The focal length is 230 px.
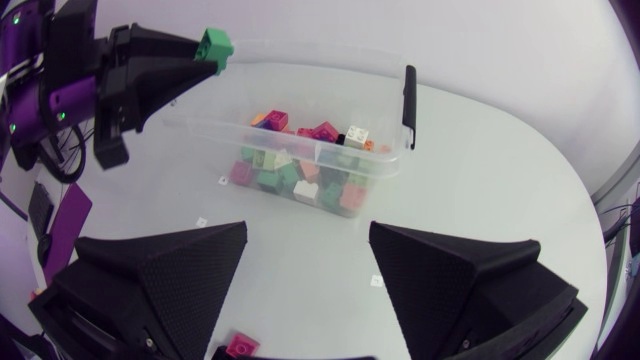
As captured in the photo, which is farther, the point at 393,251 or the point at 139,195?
the point at 139,195

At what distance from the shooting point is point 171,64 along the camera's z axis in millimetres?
128

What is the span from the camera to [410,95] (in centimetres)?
19.5

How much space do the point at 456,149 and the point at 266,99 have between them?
36.8cm

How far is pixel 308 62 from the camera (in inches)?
12.04

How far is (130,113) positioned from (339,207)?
259mm

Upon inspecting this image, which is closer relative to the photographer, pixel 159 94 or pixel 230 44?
pixel 159 94

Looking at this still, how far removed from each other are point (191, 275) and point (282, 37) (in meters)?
0.60

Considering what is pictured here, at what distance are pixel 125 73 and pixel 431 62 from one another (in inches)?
22.43

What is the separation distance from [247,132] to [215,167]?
0.24 metres

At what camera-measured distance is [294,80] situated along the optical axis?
1.103ft

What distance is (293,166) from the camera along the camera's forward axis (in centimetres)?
23.6

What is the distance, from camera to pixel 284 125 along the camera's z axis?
1.304 feet

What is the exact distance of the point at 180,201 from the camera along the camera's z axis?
362mm

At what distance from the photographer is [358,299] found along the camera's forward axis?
256 millimetres

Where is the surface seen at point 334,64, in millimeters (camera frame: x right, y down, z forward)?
(33, -146, 295)

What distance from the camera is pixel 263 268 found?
11.41 inches

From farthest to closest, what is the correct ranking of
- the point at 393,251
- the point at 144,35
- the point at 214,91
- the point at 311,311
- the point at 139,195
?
the point at 139,195 > the point at 214,91 > the point at 311,311 > the point at 144,35 > the point at 393,251

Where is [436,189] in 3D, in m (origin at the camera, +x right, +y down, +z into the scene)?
(0.205, 0.034, 0.332)

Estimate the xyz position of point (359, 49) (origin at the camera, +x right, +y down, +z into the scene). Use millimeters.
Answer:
(64, -158, 267)

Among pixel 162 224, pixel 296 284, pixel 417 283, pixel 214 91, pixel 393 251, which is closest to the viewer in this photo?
pixel 417 283

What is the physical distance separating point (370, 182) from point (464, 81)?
1.521ft

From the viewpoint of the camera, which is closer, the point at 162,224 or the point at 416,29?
the point at 162,224
